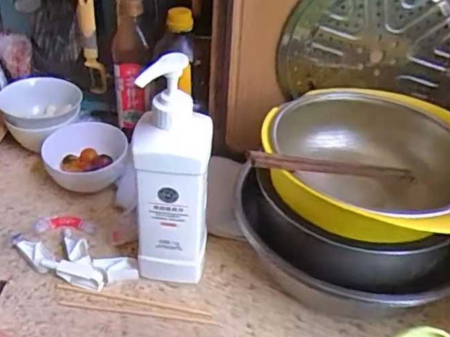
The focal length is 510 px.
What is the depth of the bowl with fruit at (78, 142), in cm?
76.8
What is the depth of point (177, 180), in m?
0.54
